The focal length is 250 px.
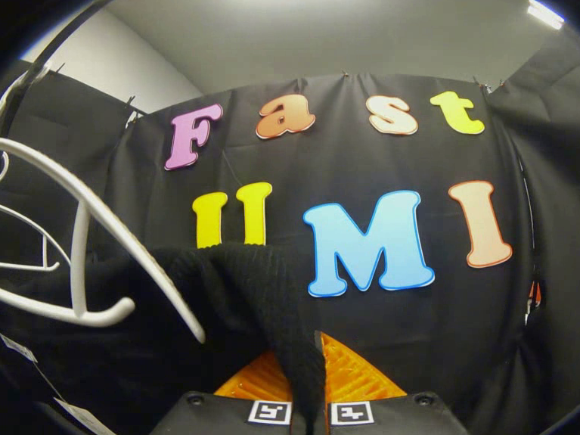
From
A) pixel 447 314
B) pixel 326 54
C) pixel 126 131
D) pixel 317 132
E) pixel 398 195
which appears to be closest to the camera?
pixel 447 314

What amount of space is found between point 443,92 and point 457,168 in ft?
1.563

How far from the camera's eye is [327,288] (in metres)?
0.615

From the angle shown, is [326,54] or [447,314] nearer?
[447,314]

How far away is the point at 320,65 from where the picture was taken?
2.133 meters

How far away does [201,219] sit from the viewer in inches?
30.44

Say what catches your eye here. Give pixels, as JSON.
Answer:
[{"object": "black knit garment", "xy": [249, 286]}]

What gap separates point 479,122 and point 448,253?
2.081ft

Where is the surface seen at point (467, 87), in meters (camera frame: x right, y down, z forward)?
(0.801, -0.720, 0.745)

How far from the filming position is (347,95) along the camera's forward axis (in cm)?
84.6

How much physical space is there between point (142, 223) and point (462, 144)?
4.006 ft

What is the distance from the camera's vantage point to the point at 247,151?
0.837 metres

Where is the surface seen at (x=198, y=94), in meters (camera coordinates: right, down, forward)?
(-1.178, -1.747, 2.531)

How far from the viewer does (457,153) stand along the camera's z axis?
2.113 feet

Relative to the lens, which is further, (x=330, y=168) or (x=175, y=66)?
(x=175, y=66)

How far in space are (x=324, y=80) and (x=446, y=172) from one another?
0.702 m

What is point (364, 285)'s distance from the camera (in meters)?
0.589

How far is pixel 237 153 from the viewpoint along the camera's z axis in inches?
33.20
